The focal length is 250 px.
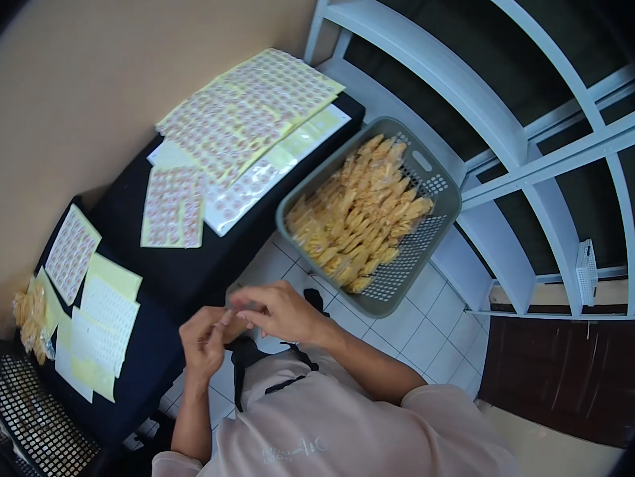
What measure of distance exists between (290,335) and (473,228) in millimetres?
1127

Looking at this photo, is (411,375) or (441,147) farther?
(441,147)

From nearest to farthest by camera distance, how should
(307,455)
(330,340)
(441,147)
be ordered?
(307,455) → (330,340) → (441,147)

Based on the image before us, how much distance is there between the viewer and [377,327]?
4.705 ft

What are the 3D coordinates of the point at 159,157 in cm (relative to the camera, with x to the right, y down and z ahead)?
(-41.7, -22.2, 52.7)

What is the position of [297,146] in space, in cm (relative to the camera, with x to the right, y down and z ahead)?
(-5.0, -23.9, 60.6)

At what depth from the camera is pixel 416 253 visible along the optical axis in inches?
31.11

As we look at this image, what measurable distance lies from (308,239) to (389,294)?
0.300 m

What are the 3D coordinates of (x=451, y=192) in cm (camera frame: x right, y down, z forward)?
(48.9, -17.3, 79.0)

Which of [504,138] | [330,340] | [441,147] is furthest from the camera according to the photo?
[441,147]

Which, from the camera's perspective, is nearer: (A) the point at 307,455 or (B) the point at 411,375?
(A) the point at 307,455

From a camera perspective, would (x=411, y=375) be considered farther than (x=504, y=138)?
No

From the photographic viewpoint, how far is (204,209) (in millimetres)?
528

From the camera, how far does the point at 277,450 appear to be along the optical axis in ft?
0.553

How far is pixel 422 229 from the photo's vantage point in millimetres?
863

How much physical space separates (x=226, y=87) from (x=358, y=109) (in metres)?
0.401

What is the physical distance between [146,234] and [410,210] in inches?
32.89

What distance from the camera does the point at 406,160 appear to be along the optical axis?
0.857m

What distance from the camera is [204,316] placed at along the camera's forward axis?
0.304m

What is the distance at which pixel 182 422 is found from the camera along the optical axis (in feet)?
0.891

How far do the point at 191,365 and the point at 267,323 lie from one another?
0.138 m

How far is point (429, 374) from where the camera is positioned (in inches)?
57.39

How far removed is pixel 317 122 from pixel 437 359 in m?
1.724
